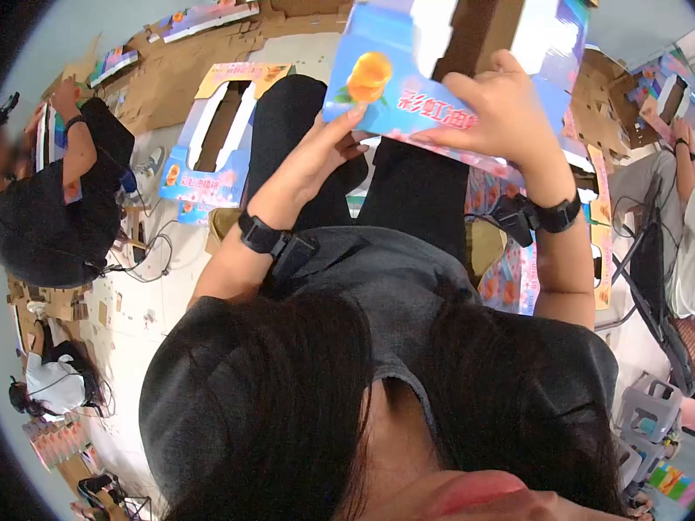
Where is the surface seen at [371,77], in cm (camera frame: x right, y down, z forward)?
(1.9, -16.9, 20.3)

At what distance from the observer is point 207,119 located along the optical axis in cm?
52.1

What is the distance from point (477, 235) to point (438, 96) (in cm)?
31.7

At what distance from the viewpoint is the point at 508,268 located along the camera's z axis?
0.55m

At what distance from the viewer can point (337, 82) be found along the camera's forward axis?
210 millimetres

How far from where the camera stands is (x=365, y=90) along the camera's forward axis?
0.696 ft

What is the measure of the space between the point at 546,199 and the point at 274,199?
281 mm

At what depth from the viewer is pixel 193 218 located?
0.63 meters

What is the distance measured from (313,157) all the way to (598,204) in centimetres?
78.0

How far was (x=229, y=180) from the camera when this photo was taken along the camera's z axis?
51.2 centimetres

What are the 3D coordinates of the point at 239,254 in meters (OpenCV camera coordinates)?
(-0.128, -0.007, 0.297)

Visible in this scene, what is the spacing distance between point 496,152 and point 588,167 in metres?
0.65

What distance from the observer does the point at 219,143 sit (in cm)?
52.4

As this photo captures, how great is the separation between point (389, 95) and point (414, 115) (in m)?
0.03

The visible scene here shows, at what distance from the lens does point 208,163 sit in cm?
52.5

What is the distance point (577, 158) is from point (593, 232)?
208mm

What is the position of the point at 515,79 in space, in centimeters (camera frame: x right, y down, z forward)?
(14.1, -15.8, 15.4)

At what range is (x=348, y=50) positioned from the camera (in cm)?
18.9
